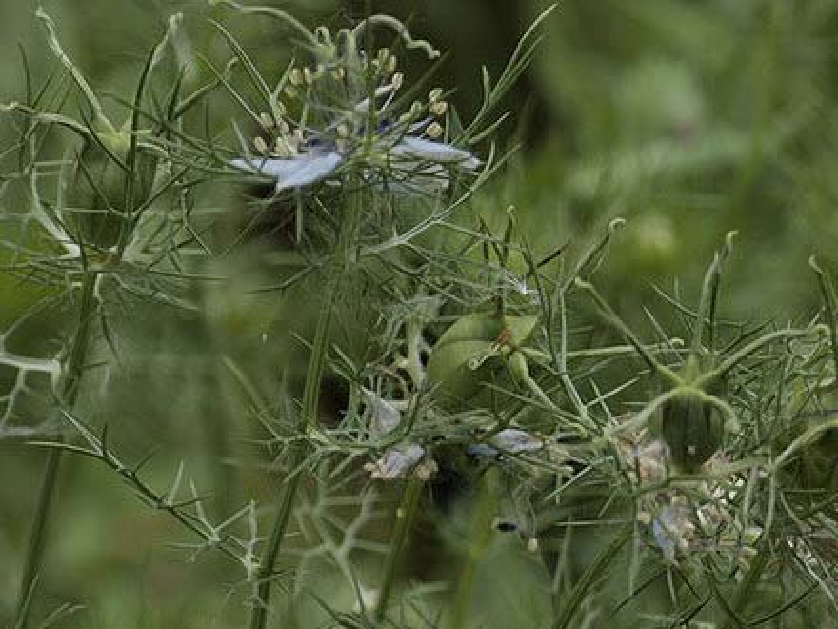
- Looking at this photo, what's the depth of the wilted white petal seen at <294, 168>? (in mm)
- about 469 mm
- Along its longest axis, how long is the wilted white petal seen at <294, 168>? (in mm)
- about 17 mm
